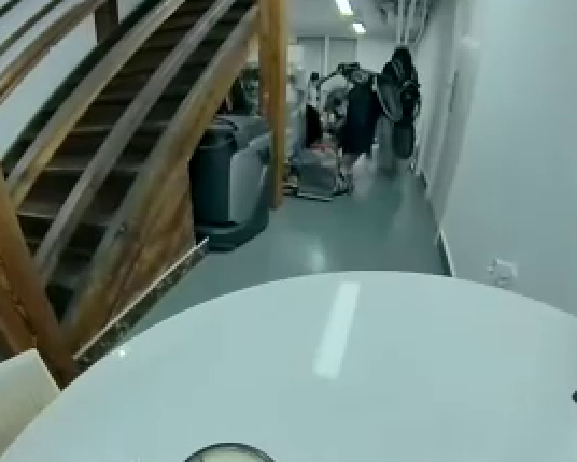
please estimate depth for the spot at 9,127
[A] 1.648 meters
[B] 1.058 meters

A

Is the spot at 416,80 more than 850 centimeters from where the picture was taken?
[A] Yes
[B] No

B

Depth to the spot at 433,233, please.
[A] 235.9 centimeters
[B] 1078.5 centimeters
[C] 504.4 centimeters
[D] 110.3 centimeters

A

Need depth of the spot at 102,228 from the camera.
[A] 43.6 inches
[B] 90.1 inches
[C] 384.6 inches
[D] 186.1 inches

A

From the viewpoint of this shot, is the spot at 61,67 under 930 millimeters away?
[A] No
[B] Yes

A

